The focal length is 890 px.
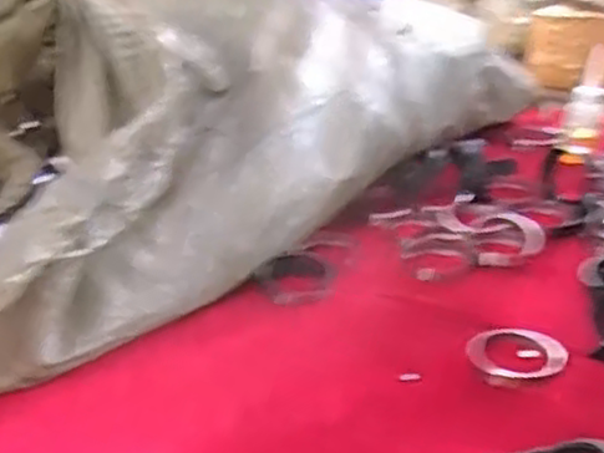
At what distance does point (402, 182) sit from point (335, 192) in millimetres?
113

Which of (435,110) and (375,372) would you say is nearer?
(375,372)

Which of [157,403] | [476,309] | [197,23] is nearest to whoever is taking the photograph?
[157,403]

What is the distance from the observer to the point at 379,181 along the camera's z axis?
42.19 inches

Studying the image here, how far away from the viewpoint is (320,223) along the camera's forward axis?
100.0 centimetres

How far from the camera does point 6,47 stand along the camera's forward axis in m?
1.087

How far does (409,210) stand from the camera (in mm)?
1053

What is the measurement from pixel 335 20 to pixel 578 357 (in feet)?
1.977

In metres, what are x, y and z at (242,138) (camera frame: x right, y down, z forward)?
(-0.067, -0.097, 0.999)

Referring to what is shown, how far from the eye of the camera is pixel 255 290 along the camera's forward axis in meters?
0.883

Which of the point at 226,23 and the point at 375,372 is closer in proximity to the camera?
the point at 375,372

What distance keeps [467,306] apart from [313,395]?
200 millimetres

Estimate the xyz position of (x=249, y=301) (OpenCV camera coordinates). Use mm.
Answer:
(-52, 74, 871)

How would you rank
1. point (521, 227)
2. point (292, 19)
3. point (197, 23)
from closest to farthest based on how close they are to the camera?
1. point (521, 227)
2. point (292, 19)
3. point (197, 23)

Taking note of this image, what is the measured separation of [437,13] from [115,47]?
0.607m

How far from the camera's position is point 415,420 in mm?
697

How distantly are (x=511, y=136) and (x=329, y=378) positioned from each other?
688 millimetres

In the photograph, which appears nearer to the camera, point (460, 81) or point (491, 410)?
point (491, 410)

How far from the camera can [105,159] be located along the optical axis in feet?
2.593

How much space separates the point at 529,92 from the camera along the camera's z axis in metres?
1.376

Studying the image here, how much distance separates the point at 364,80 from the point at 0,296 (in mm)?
607

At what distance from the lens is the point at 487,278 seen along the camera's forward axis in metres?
0.918

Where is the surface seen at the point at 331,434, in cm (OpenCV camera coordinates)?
(2.4, 16.4, 68.7)
